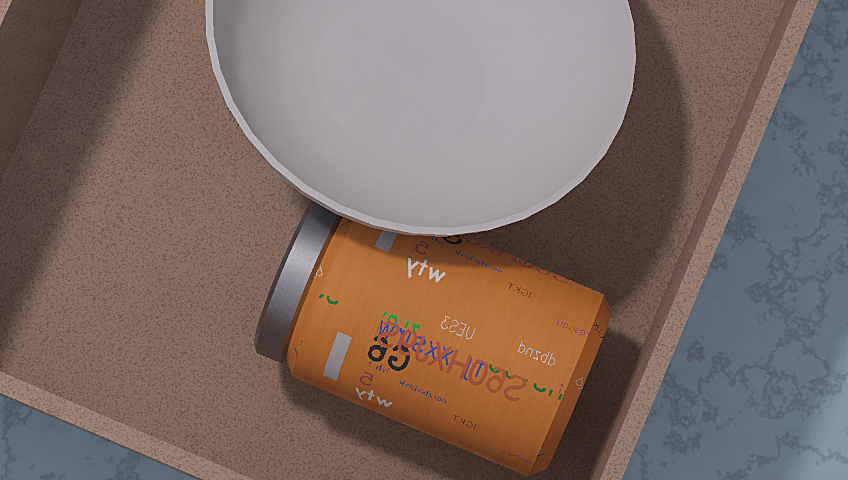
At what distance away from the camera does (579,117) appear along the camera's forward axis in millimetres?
1067

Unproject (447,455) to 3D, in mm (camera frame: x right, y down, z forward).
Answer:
(10, 93, 1095)

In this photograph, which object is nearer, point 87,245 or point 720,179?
point 720,179

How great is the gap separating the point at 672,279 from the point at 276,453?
0.185 m

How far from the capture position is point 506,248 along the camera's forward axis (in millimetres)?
1107

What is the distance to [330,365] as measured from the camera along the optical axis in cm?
103.4

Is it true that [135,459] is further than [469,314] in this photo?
Yes

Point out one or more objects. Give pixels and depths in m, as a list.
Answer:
- jar (435,334): 1.020 m

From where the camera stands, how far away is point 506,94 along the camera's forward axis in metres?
1.089

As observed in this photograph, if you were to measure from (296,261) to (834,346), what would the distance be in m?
0.245

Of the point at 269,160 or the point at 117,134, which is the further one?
the point at 117,134

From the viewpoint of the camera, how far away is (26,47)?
1.058 m

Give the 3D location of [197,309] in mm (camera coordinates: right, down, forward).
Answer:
(-98, 30, 1104)

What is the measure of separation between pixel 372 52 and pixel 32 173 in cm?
16.0

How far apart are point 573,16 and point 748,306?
0.148m

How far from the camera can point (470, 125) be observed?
1.082 metres

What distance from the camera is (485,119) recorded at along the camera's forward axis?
42.65 inches

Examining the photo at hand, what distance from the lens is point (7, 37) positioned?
3.348 ft
